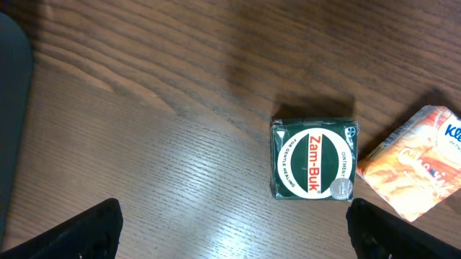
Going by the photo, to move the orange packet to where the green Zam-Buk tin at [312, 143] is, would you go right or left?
Left.

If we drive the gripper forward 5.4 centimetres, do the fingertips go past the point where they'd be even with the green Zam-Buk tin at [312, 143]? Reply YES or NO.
NO.

